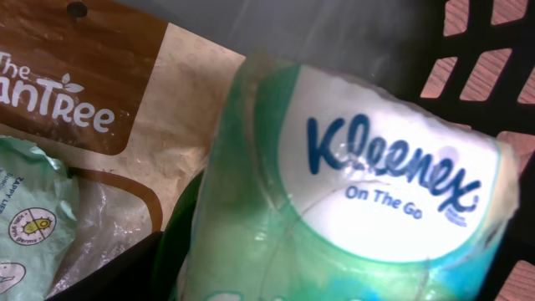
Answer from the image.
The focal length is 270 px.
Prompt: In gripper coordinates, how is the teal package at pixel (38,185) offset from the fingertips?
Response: Roughly 9.0cm left, 1.4cm up and 1.8cm forward.

